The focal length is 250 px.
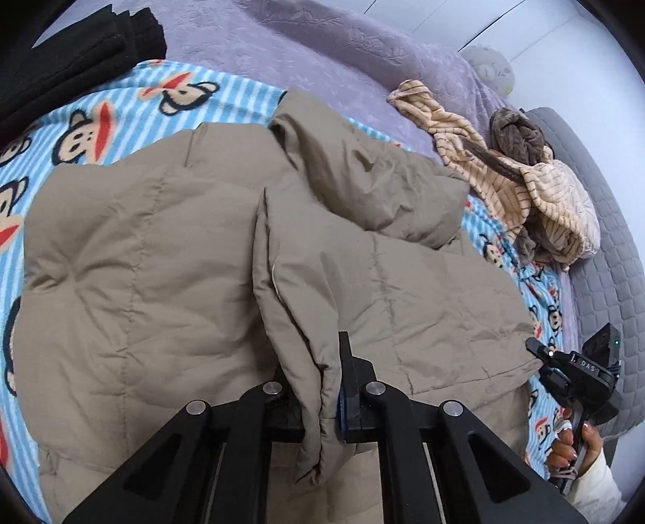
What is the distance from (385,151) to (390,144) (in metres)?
0.033

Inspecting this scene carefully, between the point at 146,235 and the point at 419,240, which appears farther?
the point at 419,240

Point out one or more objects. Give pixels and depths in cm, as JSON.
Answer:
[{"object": "tan puffy jacket", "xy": [169, 258], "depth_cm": 11.4}]

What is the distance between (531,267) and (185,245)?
2.389ft

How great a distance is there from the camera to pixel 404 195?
0.235m

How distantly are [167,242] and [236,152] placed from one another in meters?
0.083

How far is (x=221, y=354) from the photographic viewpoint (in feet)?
0.379

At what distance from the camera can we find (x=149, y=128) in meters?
0.157

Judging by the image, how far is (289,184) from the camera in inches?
6.85

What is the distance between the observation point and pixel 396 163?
0.791ft

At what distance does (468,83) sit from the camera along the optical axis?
47.0cm

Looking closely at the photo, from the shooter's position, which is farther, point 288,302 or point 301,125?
point 301,125

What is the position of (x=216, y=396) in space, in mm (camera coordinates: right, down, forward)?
(-53, 62, 105)

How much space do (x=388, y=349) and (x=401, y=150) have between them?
0.777 ft

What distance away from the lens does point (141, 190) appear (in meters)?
0.107

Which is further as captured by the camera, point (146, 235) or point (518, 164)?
point (518, 164)

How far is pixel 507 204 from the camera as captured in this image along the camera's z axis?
1.592 ft

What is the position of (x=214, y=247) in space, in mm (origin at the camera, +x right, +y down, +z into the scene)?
(-60, -14, 127)
